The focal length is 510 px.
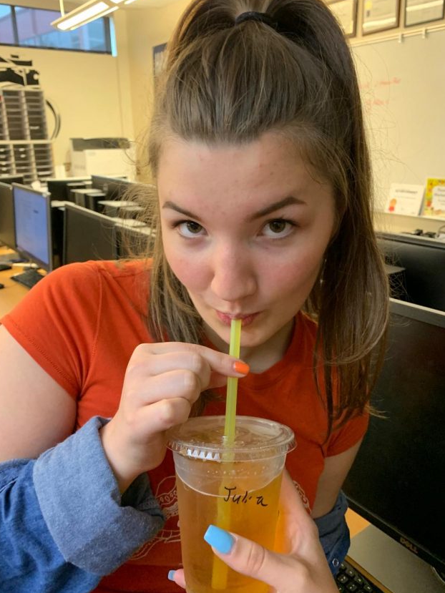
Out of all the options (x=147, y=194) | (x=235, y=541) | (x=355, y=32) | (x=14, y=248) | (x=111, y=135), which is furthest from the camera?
(x=111, y=135)

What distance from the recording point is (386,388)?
0.95 m

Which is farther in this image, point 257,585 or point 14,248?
point 14,248

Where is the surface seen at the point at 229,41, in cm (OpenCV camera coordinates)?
(1, -35, 69)

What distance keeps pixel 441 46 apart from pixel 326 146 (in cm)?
353

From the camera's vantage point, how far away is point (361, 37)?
13.3 feet

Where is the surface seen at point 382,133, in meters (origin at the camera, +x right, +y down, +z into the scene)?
(0.42, -0.43, 1.33)

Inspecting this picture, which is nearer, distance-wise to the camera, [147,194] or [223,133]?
[223,133]

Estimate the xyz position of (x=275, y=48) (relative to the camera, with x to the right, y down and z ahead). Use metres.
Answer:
(0.07, -0.33, 0.68)

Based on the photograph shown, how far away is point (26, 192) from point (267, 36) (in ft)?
8.66

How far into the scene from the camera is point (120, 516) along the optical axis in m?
0.59

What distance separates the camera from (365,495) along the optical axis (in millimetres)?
1022

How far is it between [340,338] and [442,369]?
18 centimetres

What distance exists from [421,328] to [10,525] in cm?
68

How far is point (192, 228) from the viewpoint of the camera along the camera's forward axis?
0.70m

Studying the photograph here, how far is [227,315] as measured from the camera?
0.72 metres

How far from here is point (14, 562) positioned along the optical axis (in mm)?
639

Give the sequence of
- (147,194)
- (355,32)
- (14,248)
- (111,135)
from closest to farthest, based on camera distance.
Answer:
1. (147,194)
2. (14,248)
3. (355,32)
4. (111,135)

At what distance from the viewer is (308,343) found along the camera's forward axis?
97cm

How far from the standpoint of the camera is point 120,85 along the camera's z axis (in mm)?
6904

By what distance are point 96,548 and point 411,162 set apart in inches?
154

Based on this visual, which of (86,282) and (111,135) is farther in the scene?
(111,135)

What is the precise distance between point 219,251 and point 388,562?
82 cm
